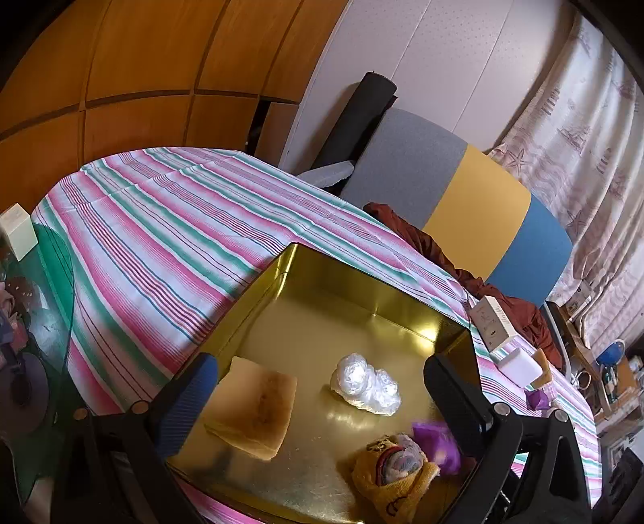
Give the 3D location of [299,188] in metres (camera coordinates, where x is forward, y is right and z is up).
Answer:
(0.557, -0.049, 0.221)

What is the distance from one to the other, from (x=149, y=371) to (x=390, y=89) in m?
1.300

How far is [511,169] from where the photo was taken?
851 millimetres

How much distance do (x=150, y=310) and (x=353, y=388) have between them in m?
0.217

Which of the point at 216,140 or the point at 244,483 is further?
the point at 216,140

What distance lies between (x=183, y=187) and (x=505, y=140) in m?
1.340

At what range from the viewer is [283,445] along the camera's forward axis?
17.4 centimetres

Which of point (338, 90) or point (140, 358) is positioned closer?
point (140, 358)

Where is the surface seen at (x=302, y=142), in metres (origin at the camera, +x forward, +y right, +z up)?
(1.278, -0.100, 0.806)

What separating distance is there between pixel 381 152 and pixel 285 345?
3.109 feet

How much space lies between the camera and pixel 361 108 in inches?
36.44

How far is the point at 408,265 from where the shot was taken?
459mm

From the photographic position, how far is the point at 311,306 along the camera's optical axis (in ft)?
0.998

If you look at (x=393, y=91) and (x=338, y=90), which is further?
(x=338, y=90)

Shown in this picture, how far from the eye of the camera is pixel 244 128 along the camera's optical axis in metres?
0.902

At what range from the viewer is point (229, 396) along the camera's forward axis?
0.508 ft

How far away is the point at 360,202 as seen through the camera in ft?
3.332
